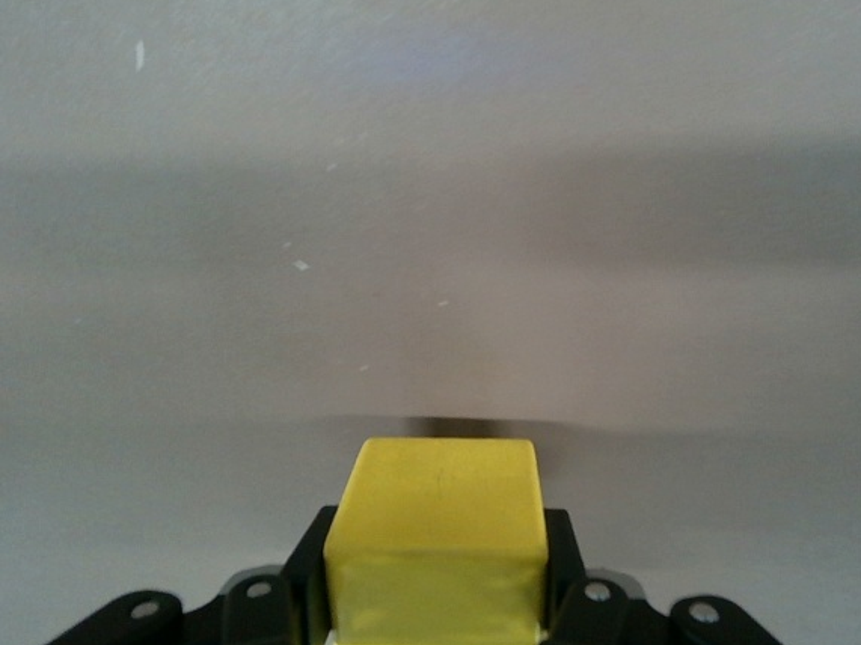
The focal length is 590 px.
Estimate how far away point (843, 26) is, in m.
0.137
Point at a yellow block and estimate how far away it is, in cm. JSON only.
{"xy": [438, 538], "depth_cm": 13.0}
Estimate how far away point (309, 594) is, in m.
0.127
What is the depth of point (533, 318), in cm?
17.3
